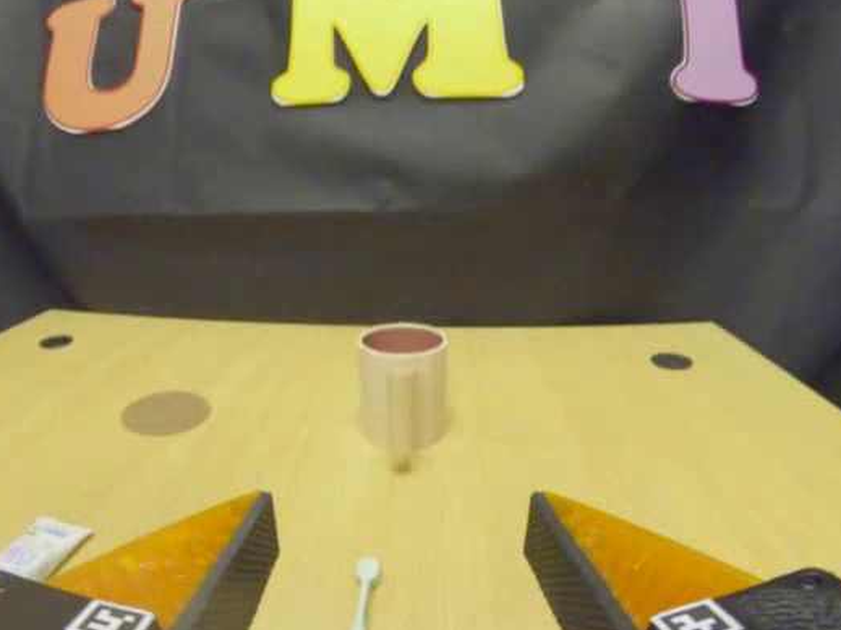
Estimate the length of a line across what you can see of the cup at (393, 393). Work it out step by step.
Actual size ≈ 6.9 cm
Edges: (360, 393), (446, 393)
Size in the image = 446 − 360 = 86 px
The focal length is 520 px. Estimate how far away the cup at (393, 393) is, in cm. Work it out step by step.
Depth = focal length × actual size / size in the image = 520 × 6.9 / 86 = 41.7 cm
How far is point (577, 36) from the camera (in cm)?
61.9
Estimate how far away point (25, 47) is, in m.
0.689
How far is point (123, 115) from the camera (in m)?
0.713
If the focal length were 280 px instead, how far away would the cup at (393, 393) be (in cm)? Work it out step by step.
Depth = focal length × actual size / size in the image = 280 × 6.9 / 86 = 22.5 cm
